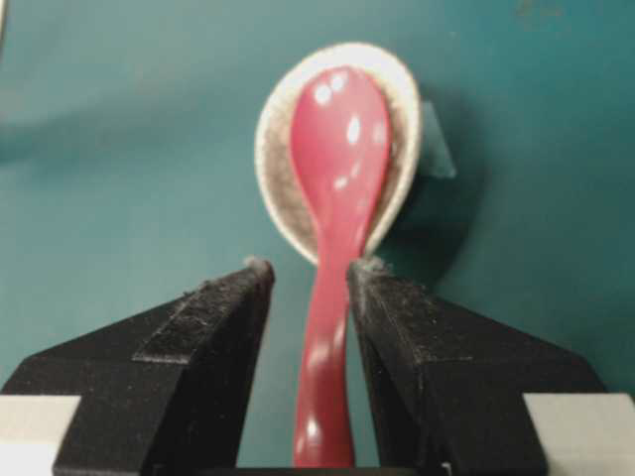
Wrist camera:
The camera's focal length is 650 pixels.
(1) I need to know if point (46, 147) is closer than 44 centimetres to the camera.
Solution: Yes
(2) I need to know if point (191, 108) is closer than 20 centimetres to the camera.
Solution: No
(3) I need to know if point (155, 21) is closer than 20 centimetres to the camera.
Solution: No
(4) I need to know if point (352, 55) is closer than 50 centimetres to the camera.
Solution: Yes
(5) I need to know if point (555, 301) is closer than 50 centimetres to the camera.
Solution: Yes
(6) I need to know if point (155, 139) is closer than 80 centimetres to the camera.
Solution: Yes
